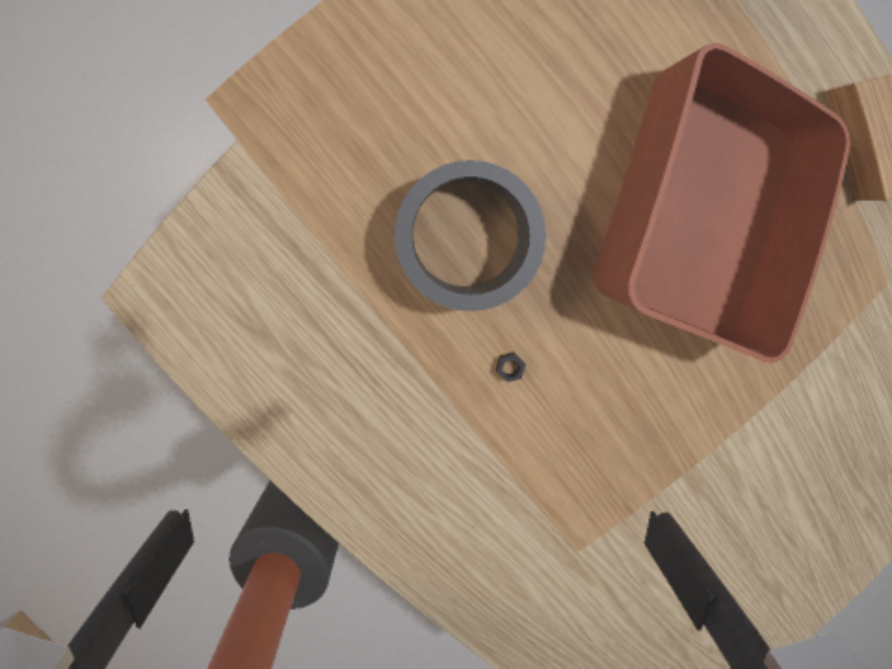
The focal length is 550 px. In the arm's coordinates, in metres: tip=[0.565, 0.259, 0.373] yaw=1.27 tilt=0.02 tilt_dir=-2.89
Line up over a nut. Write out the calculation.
Nut: pixel (517, 372)
Spot straight below the gripper: (424, 312)
Gap right in the image ≈ 0.069 m
Gap up in the image ≈ -0.044 m
Image right, in the arm's axes = (cos(yaw), sin(yaw)) = (cos(1.27), sin(1.27)) = (0.296, 0.955)
Image up, in the arm's axes = (-sin(yaw), cos(yaw)) = (-0.955, 0.296)
Move = gap right × image right + gap up × image up = 0.069 × (0.296, 0.955) + (-0.044) × (-0.955, 0.296) = (0.062, 0.053) m
Goal = tip + move = (0.565, 0.259) + (0.062, 0.053) = (0.627, 0.312) m
Length of the move = √(0.062² + 0.053²) = 0.082 m
Lined up to begin with (within 0.02 m)? 0.082 ≥ 0.02, so no
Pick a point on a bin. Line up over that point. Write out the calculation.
Bin: pixel (725, 203)
Spot straight below the gripper: (424, 312)
Gap right in the image ≈ 0.237 m
Gap up in the image ≈ 0.090 m
Image right, in the arm's axes = (cos(yaw), sin(yaw)) = (cos(1.27), sin(1.27)) = (0.296, 0.955)
Image up, in the arm's axes = (-sin(yaw), cos(yaw)) = (-0.955, 0.296)
Move = gap right × image right + gap up × image up = 0.237 × (0.296, 0.955) + 0.090 × (-0.955, 0.296) = (-0.016, 0.253) m
Goal = tip + move = (0.565, 0.259) + (-0.016, 0.253) = (0.549, 0.512) m
Length of the move = √((-0.016)² + 0.253²) = 0.254 m
Lined up to begin with (within 0.02 m)? 0.254 ≥ 0.02, so no
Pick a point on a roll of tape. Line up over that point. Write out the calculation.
Roll of tape: pixel (524, 242)
Spot straight below the gripper: (424, 312)
Gap right in the image ≈ 0.067 m
Gap up in the image ≈ 0.053 m
Image right, in the arm's axes = (cos(yaw), sin(yaw)) = (cos(1.27), sin(1.27)) = (0.296, 0.955)
Image up, in the arm's axes = (-sin(yaw), cos(yaw)) = (-0.955, 0.296)
Move = gap right × image right + gap up × image up = 0.067 × (0.296, 0.955) + 0.053 × (-0.955, 0.296) = (-0.031, 0.080) m
Goal = tip + move = (0.565, 0.259) + (-0.031, 0.080) = (0.534, 0.339) m
Length of the move = √((-0.031)² + 0.080²) = 0.086 m
Lined up to begin with (within 0.02 m)? 0.086 ≥ 0.02, so no
